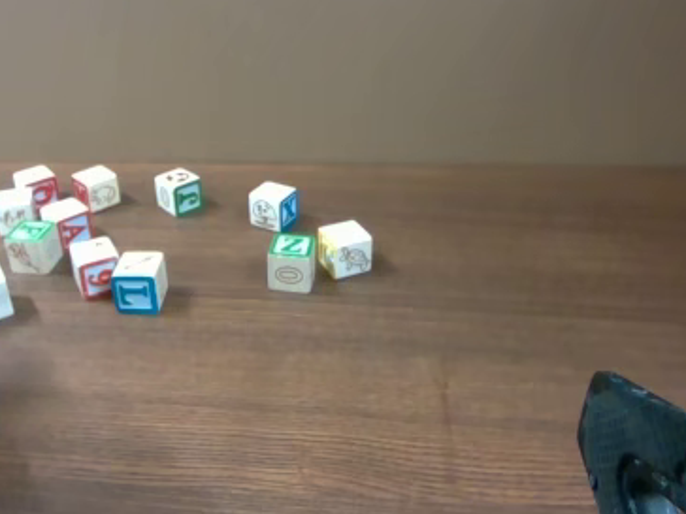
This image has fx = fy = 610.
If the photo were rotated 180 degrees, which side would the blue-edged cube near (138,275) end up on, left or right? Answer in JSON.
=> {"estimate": "right"}
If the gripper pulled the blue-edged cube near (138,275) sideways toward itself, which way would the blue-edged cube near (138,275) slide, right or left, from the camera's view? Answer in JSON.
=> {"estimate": "right"}
